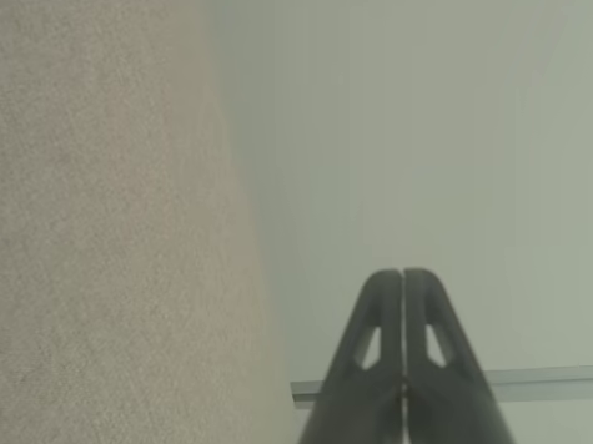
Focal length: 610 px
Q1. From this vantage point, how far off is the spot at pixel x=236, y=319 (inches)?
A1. It's 16.4 inches away.

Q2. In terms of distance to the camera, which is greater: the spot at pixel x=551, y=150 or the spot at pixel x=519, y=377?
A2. Farther: the spot at pixel x=519, y=377

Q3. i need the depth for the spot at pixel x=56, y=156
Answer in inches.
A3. Somewhere near 9.6 inches.

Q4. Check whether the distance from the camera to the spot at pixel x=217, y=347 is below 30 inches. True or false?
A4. true

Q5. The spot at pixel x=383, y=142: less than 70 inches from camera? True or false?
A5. true

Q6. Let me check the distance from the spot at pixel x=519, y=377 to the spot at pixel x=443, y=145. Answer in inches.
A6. 16.4 inches

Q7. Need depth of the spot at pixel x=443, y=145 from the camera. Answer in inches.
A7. Roughly 29.2 inches.

